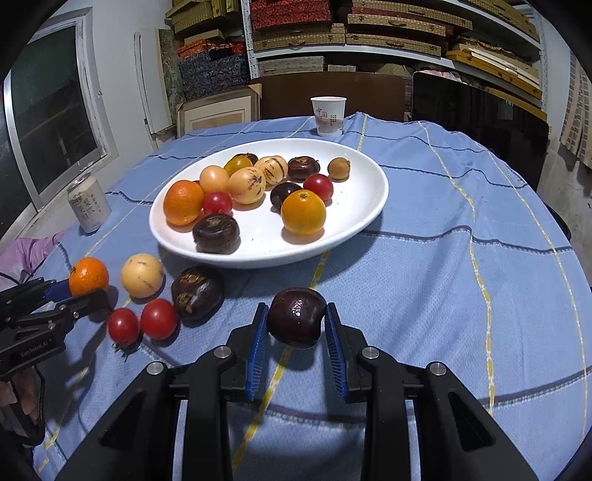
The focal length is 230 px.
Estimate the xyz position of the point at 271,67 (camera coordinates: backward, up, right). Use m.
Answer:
(-1.027, 1.104, -0.157)

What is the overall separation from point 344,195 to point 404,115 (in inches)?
45.71

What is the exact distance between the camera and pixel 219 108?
45.67 inches

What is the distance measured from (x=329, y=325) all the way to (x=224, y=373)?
2.03 inches

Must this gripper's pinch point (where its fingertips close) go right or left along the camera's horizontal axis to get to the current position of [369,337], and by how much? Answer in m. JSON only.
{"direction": "right", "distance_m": 0.045}

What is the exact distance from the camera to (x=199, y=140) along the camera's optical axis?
0.518m

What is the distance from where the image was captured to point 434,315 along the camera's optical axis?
0.440 ft

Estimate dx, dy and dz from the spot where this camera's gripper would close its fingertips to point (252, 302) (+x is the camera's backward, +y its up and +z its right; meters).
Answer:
(-0.033, 0.000, -0.034)

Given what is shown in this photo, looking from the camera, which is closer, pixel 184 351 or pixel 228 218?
pixel 184 351

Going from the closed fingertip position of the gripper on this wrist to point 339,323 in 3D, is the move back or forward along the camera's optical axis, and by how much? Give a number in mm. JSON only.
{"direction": "back", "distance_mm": 35}

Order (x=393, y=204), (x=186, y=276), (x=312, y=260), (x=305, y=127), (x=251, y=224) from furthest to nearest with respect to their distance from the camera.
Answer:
(x=305, y=127) > (x=393, y=204) > (x=251, y=224) > (x=312, y=260) > (x=186, y=276)

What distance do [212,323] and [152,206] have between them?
14.9 centimetres

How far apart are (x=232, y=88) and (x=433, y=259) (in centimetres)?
158.2

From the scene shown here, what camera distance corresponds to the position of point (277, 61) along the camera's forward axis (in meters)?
0.993

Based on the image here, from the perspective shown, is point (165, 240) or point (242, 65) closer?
point (165, 240)

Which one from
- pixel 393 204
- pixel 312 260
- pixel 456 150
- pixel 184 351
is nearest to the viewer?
pixel 184 351

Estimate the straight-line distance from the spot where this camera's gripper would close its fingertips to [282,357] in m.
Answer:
0.031

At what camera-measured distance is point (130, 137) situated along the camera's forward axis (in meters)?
0.999

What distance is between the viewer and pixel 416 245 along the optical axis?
0.619ft

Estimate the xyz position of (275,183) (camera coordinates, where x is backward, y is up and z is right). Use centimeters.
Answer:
(-25.6, 8.0, -2.6)

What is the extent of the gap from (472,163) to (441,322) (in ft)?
1.191

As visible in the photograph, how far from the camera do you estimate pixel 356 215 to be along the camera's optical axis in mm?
204

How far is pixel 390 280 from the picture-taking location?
16.6 cm

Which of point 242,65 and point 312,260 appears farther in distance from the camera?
point 242,65

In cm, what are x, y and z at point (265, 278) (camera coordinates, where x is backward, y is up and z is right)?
(-17.6, -2.0, -2.5)

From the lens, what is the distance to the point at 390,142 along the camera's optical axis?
1.296ft

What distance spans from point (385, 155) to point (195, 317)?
36.7cm
